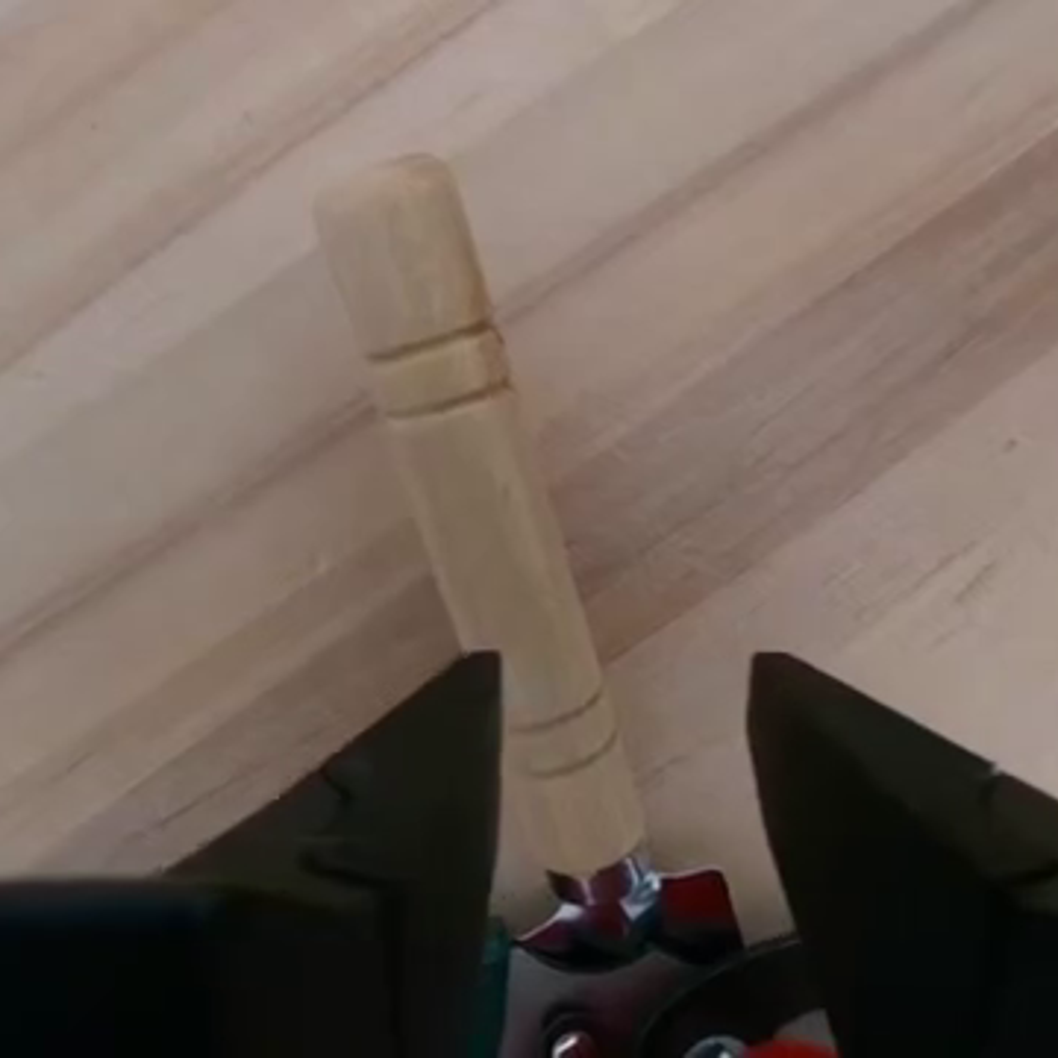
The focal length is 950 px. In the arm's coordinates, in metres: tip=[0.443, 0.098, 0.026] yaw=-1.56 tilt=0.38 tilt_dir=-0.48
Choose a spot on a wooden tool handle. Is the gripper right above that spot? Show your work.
Wooden tool handle: pixel (392, 218)
Spot straight below the gripper: (603, 682)
Error right in the image: about -0.026 m
Error up in the image: about 0.054 m
Image right, in the arm's axes = (cos(yaw), sin(yaw)) = (cos(-1.56), sin(-1.56)) = (0.011, -1.000)
Image up, in the arm's axes = (-sin(yaw), cos(yaw)) = (1.000, 0.011)
Move = error right * image right + error up * image up = -0.026 * (0.011, -1.000) + 0.054 * (1.000, 0.011) = (0.054, 0.027) m
Goal = tip + move = (0.443, 0.098) + (0.054, 0.027) = (0.497, 0.125) m
Distance to move = sqrt(0.054^2 + 0.027^2) = 0.060 m
Lined up (within 0.02 m)? 0.060 >= 0.02, so no
